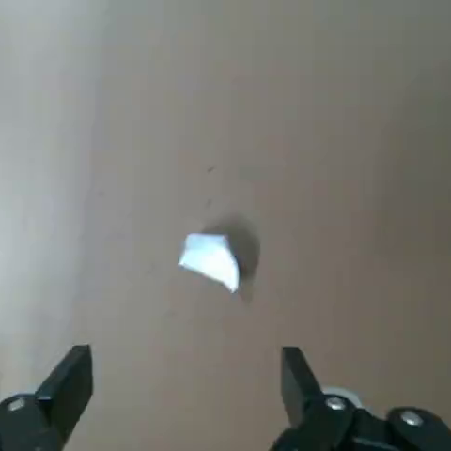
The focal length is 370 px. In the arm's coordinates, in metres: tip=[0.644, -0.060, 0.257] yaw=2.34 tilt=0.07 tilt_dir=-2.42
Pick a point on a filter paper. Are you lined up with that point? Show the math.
Filter paper: at (209, 260)
Spot straight below the gripper: (201, 266)
Gap right in the image ≈ 0.010 m
Gap up in the image ≈ 0.007 m
Image right, in the arm's axes = (cos(yaw), sin(yaw)) = (cos(2.34), sin(2.34)) = (-0.696, 0.718)
Image up, in the arm's axes = (-sin(yaw), cos(yaw)) = (-0.718, -0.696)
Move = gap right × image right + gap up × image up = 0.010 × (-0.696, 0.718) + 0.007 × (-0.718, -0.696) = (-0.012, 0.002) m
Target = tip + move = (0.644, -0.060) + (-0.012, 0.002) = (0.632, -0.058) m
Length of the move = √((-0.012)² + 0.002²) = 0.012 m
Lined up (within 0.02 m)? 0.012 < 0.02, so yes
